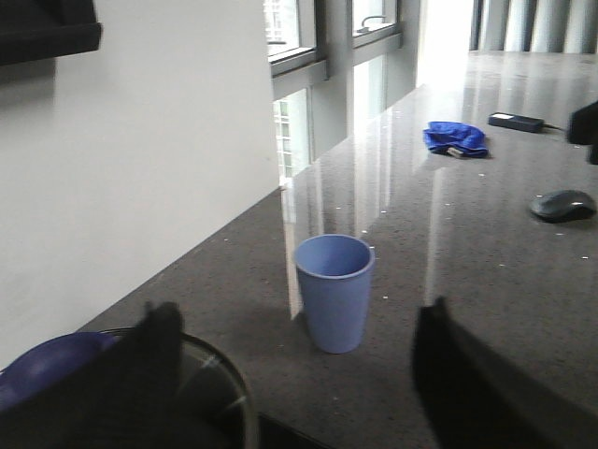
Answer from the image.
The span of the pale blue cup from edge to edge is 2.7 in.
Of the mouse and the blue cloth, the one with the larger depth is the blue cloth.
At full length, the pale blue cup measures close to 4.9 in.
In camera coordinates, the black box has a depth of 44.7 in.
